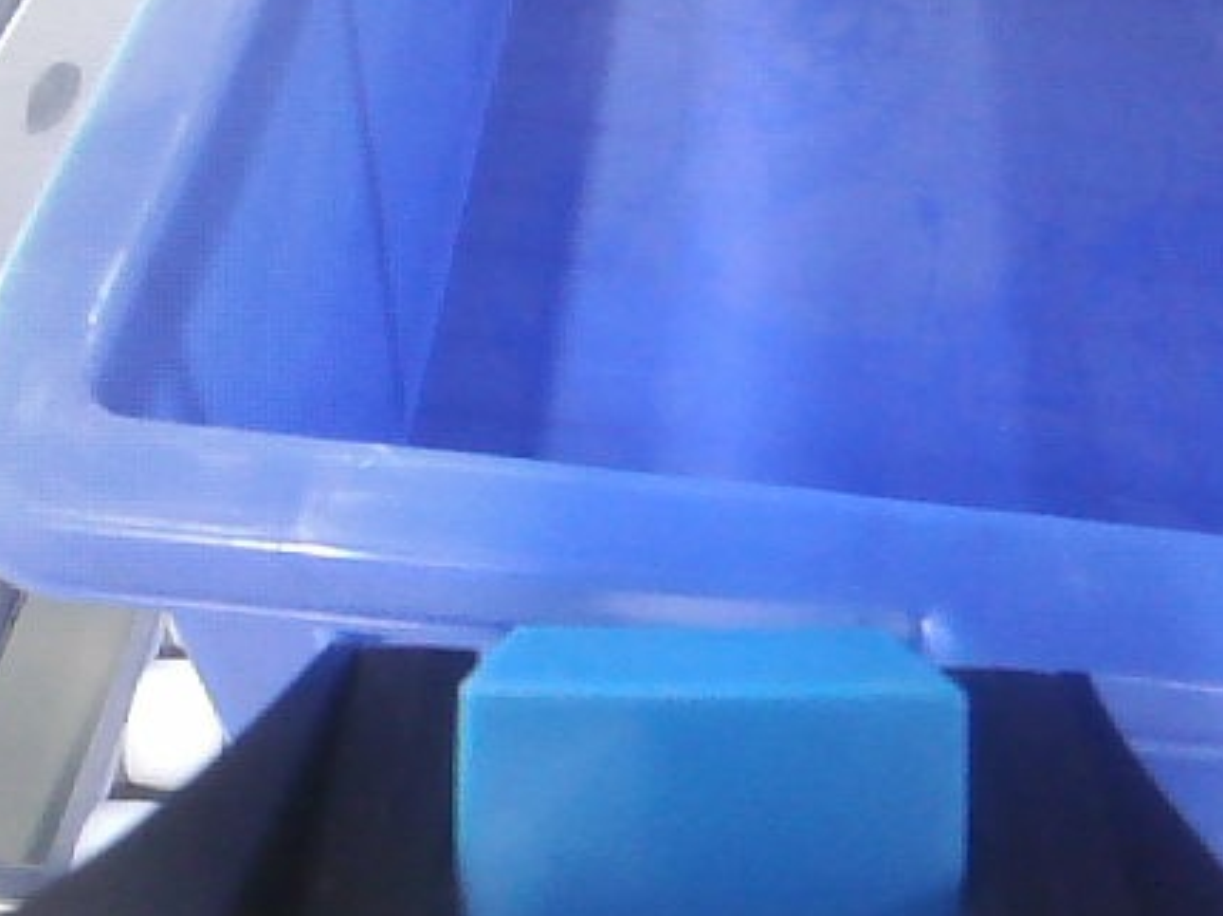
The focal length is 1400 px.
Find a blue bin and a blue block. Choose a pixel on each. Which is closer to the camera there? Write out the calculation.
Blue bin: at (1005, 248), depth ≈ 45.1 cm
Blue block: at (715, 817), depth ≈ 9.3 cm
Depths: 9.3 < 45.1
Closer to the camera: blue block
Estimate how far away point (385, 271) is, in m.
0.332
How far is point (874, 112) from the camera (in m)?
0.487
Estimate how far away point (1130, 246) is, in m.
0.458
